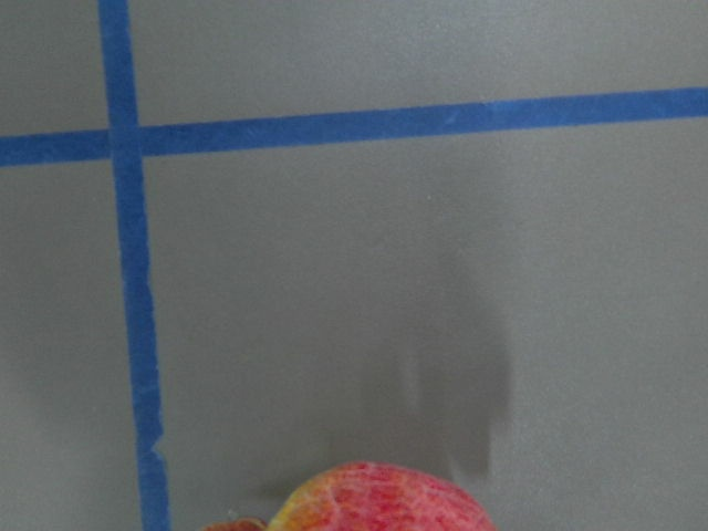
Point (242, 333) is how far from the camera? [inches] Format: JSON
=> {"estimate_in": 6.9}
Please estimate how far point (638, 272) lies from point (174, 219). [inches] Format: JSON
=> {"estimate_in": 6.3}
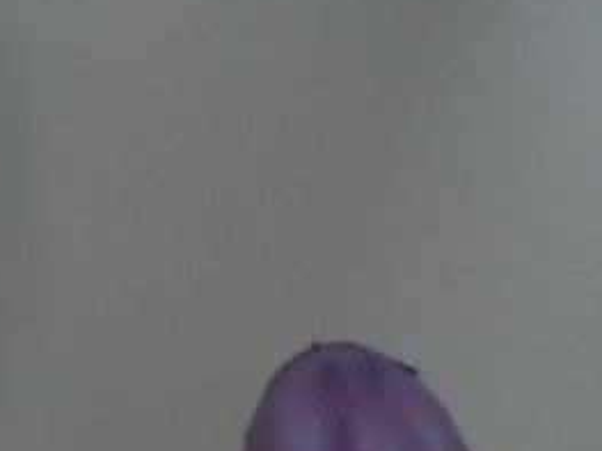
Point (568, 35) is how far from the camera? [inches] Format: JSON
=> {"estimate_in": 14.4}
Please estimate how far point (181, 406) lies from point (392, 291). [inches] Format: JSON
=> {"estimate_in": 3.1}
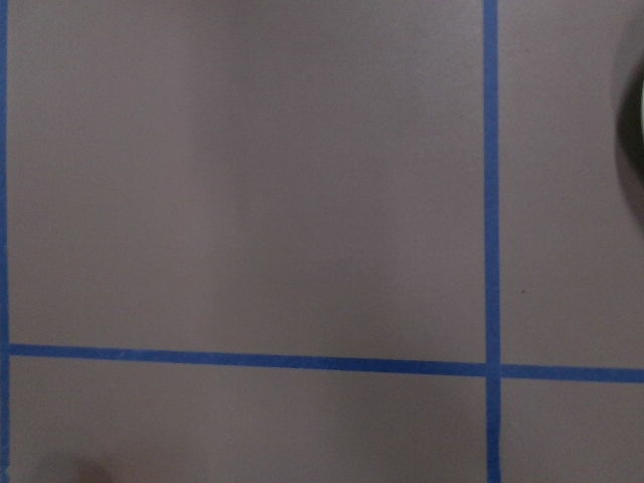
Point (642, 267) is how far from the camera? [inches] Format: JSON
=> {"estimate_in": 12.5}
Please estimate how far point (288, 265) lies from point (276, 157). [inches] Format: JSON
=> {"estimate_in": 3.3}
